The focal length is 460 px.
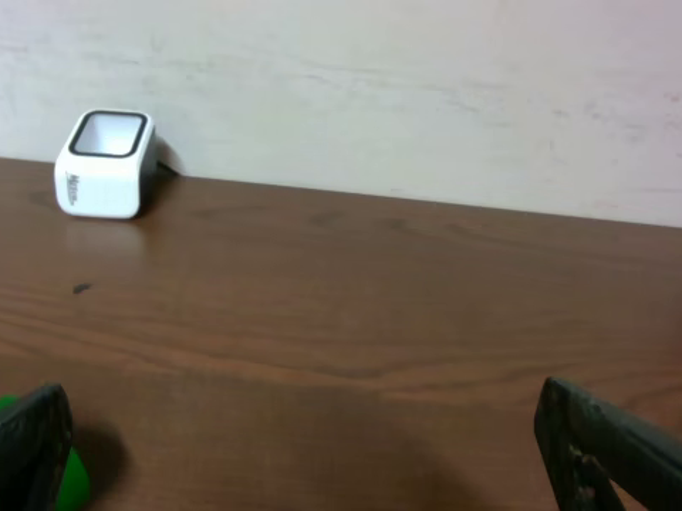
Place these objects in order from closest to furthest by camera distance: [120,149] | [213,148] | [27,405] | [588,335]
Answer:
[27,405]
[588,335]
[120,149]
[213,148]

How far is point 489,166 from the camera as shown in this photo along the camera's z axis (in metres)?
0.600

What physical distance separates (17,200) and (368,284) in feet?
1.319

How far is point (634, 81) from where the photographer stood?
551 millimetres

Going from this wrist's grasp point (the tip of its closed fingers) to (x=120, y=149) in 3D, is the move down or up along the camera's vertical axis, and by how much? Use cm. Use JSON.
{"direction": "up", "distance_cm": 15.0}

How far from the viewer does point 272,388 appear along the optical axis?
312mm

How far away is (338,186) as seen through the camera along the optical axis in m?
0.611

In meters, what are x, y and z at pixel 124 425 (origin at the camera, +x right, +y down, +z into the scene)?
(-0.132, 0.103, 0.268)

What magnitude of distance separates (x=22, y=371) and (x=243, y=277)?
0.189 m

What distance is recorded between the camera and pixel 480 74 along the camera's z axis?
54.2cm

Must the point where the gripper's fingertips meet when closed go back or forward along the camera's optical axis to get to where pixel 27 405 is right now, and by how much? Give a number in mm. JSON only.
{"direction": "back", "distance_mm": 18}

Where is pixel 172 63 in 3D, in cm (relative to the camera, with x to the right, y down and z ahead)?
(-20.0, -22.8, 52.6)

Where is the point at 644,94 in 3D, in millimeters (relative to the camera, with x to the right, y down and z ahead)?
(344, -184, 558)

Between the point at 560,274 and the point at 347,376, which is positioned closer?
the point at 347,376

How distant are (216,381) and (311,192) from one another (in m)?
0.344

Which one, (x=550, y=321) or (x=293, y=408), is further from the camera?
(x=550, y=321)

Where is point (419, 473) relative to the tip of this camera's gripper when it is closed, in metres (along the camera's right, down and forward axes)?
(0.055, 0.093, 0.180)

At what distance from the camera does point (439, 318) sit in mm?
407

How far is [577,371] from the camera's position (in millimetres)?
375

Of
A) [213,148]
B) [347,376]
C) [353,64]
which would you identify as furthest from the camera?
[213,148]

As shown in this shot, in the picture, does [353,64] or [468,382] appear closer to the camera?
[468,382]

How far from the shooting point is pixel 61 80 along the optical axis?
20.92 inches

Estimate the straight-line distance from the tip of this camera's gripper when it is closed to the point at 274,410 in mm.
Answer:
215

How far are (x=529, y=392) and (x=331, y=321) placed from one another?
0.154m

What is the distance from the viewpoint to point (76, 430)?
10.20 inches

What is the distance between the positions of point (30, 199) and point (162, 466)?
39.4 cm

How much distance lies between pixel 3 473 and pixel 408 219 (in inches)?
20.65
